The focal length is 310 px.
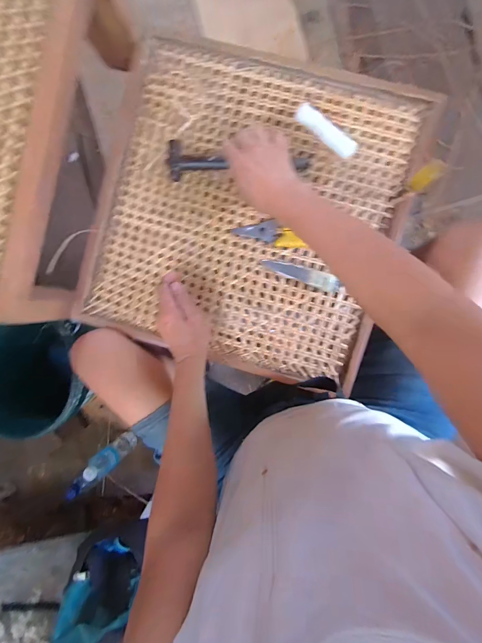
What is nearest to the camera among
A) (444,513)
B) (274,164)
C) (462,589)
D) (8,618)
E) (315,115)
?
(462,589)

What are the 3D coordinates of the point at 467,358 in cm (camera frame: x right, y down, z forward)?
(18.2, 3.0, 24.7)

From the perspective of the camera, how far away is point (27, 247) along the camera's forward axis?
1.256 ft

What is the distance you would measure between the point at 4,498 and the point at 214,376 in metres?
1.312

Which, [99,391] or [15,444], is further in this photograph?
[15,444]

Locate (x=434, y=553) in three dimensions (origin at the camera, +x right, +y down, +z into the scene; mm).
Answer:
(120, 144, 192)

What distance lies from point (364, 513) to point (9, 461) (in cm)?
121.9

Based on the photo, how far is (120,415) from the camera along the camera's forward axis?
1.680 feet

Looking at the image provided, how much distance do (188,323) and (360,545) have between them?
319 millimetres

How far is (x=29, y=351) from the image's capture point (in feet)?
3.100

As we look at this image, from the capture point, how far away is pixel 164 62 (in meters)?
0.491

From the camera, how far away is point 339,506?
25.6 centimetres

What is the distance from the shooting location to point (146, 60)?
486 mm

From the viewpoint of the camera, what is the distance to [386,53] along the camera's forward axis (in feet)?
2.925

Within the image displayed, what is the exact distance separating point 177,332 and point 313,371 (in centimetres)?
22.7

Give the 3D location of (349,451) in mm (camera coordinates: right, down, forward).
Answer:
(110, 133, 314)

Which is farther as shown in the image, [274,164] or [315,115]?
[315,115]

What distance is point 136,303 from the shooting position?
521 mm

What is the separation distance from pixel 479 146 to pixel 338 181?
718 millimetres

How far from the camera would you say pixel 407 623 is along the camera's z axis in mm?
169

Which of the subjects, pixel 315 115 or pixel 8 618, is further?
pixel 8 618

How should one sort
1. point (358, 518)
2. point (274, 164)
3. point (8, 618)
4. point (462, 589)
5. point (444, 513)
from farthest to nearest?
1. point (8, 618)
2. point (274, 164)
3. point (358, 518)
4. point (444, 513)
5. point (462, 589)
